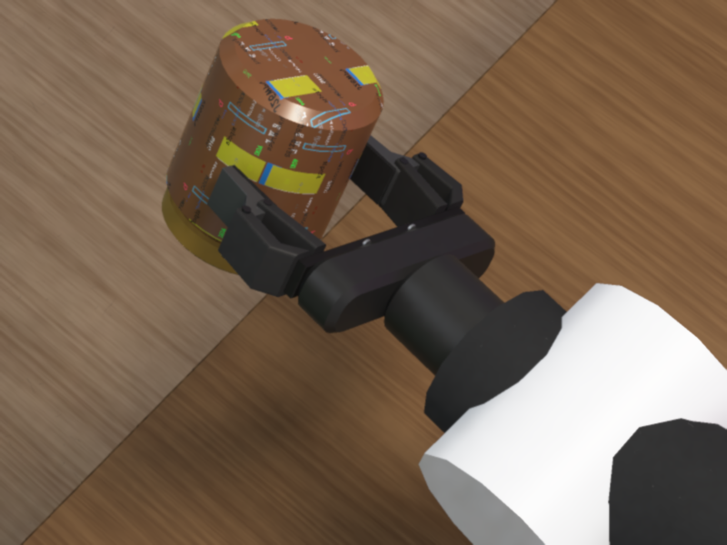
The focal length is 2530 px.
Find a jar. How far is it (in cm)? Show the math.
Position in the image: (272, 129)
Edge pixels: (191, 112), (345, 185)
Apparent size = √((345 − 191)² + (185 − 112)²) = 170 px
Physical size ≈ 8.5 cm
Depth = focal length × physical size / apparent size = 2530 × 8.5 / 170 = 126.5 cm
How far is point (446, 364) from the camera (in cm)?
118.5
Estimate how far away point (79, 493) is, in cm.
145.3
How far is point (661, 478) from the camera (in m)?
1.125
